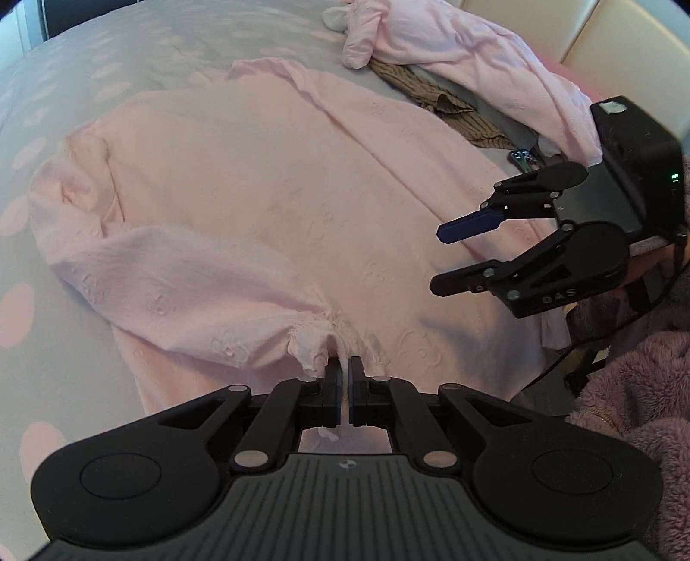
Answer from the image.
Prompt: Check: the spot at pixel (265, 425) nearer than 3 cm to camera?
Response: No.

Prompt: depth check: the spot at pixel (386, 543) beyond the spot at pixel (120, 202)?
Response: No.

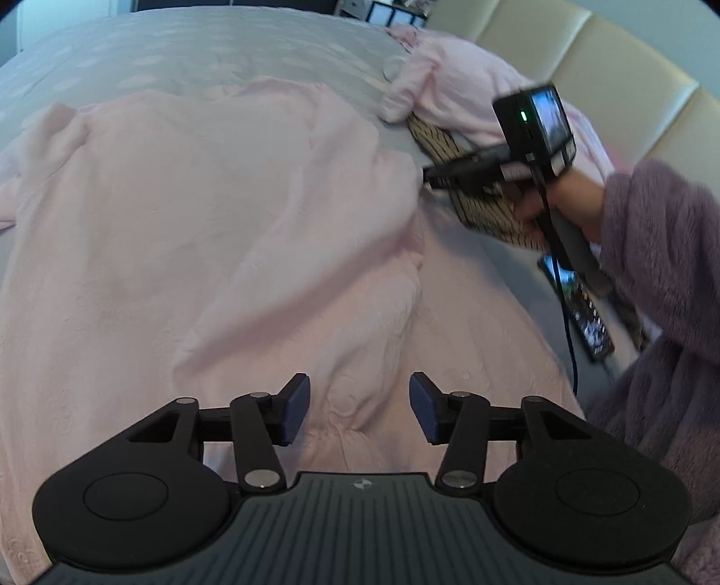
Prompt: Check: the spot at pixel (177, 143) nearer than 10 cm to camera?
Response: No.

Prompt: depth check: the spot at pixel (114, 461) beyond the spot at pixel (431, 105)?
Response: No.

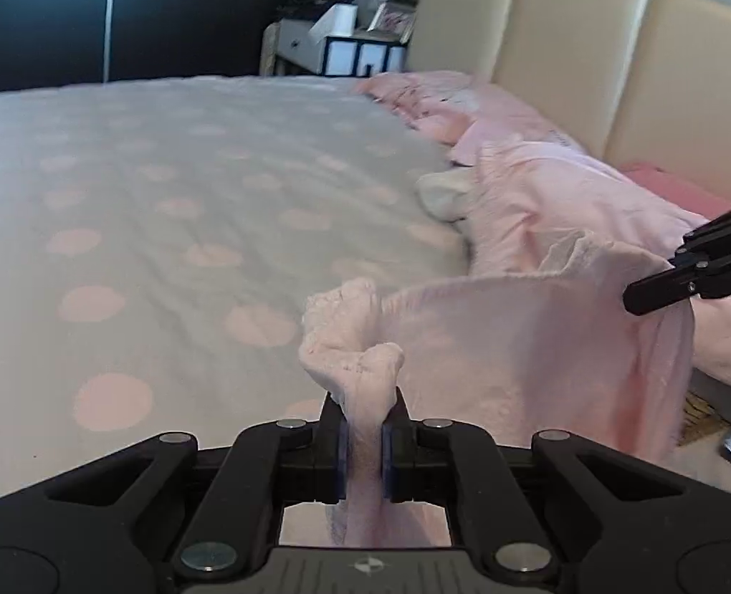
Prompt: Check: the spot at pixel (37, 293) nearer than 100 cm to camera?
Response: Yes.

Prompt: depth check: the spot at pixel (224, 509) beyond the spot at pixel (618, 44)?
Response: No.

